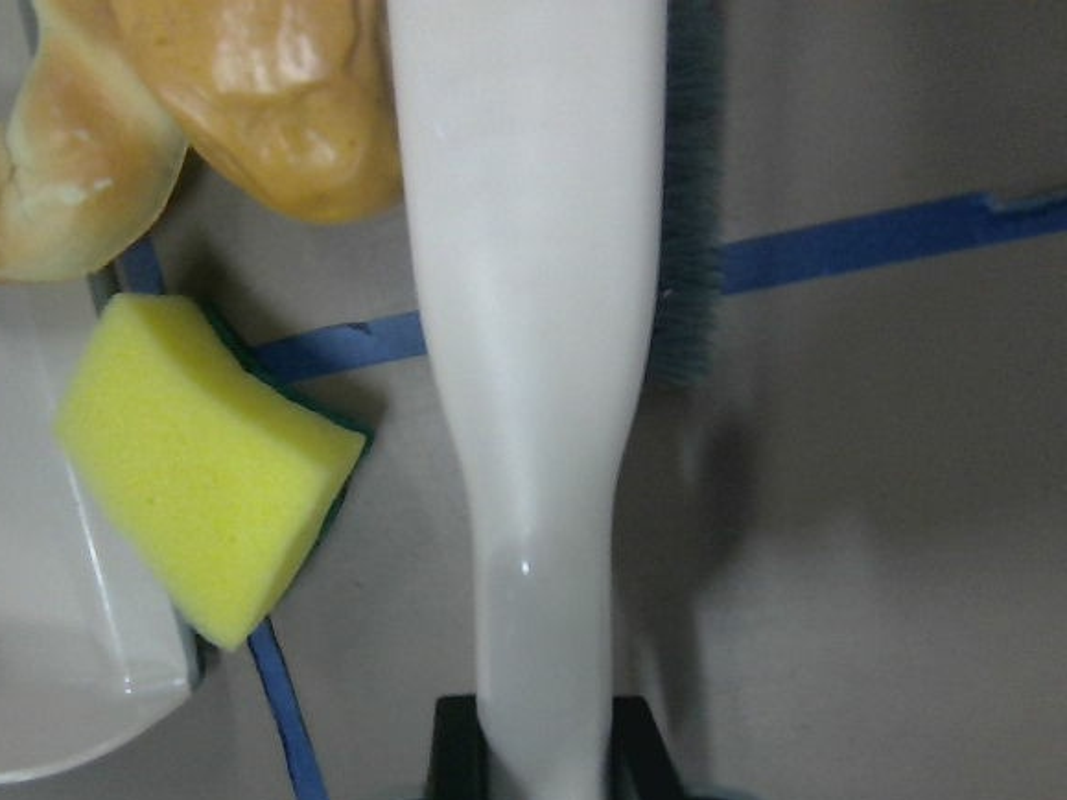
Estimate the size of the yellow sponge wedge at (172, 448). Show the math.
Actual span: about 6.4 cm
Edges: (76, 372), (305, 554)
Span in pixels = sqrt((305 - 76)^2 + (554 - 372)^2) = 293 px
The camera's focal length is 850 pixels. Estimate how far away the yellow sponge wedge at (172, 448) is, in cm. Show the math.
Depth = focal length * actual span / span in pixels = 850 * 6.4 / 293 = 18.6 cm
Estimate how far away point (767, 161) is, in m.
0.156
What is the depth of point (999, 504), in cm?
16.5
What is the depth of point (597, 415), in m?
0.136
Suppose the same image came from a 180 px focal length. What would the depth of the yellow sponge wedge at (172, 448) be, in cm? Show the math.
Depth = focal length * actual span / span in pixels = 180 * 6.4 / 293 = 3.9 cm
